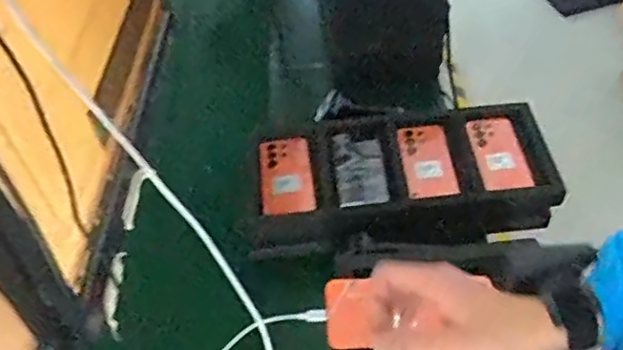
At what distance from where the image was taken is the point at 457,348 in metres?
0.421

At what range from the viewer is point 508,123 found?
988 millimetres

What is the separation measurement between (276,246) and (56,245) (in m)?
0.573

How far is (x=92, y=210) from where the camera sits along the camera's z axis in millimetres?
418

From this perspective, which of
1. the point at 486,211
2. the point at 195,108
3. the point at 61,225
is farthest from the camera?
the point at 195,108

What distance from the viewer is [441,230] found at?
0.909 metres

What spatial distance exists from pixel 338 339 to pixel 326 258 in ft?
1.211

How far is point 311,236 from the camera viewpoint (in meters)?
0.929

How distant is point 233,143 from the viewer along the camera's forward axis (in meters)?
1.011

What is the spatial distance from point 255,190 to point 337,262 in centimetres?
17.4

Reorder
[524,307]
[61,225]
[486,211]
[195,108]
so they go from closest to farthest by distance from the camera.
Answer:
[61,225]
[524,307]
[486,211]
[195,108]

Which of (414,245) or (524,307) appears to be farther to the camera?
(414,245)

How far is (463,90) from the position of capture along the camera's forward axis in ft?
7.924

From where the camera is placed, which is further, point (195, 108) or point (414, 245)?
point (195, 108)

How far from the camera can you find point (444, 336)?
0.426m

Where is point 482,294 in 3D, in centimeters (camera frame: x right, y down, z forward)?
(13.2, 9.1, 44.0)

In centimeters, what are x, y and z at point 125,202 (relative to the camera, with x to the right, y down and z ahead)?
(-13.6, 2.2, 47.2)

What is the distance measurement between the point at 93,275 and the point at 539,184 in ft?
2.303

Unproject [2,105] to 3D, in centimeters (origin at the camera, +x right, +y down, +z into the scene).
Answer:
(-15.0, -3.3, 32.4)

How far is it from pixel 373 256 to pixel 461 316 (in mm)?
484

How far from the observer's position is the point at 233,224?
0.932 metres

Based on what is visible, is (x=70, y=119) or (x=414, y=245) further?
(x=414, y=245)

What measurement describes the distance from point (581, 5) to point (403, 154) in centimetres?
184.1
